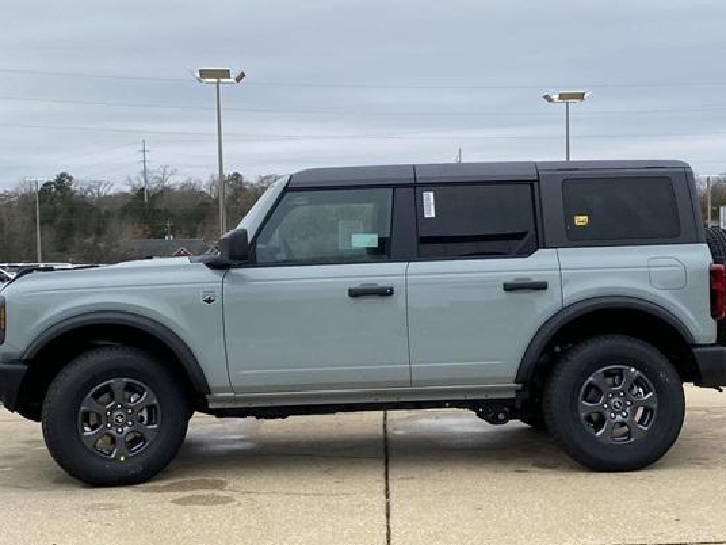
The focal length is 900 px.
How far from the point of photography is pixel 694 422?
7333 mm

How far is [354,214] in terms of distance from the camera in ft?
18.9

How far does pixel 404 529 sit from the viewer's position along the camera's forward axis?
15.1ft

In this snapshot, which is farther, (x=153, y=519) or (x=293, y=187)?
(x=293, y=187)

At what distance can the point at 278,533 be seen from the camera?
4.58m

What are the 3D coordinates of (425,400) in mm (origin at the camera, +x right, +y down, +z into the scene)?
(404, 821, 5743)

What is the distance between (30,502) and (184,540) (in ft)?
4.29

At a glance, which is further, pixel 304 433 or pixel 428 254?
pixel 304 433

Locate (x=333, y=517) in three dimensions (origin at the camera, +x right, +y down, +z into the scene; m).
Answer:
(-0.16, 1.32, 4.84)

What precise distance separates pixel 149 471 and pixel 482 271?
2408 mm

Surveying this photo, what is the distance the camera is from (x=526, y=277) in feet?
18.4

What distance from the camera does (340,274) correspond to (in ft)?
18.3

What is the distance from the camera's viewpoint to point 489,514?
15.8 feet

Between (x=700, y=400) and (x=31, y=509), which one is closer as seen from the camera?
(x=31, y=509)

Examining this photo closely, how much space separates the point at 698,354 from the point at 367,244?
2192 mm

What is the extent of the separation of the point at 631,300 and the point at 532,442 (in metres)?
1.63

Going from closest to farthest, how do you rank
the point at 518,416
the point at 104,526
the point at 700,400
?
the point at 104,526 → the point at 518,416 → the point at 700,400

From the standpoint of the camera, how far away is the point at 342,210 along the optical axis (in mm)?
5752

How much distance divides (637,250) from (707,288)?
49 centimetres

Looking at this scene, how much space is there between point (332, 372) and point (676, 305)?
7.21 feet

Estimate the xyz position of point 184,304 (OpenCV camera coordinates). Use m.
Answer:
(-1.10, 0.20, 5.53)

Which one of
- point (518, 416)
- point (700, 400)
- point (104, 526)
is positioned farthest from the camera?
point (700, 400)

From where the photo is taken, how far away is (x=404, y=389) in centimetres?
565
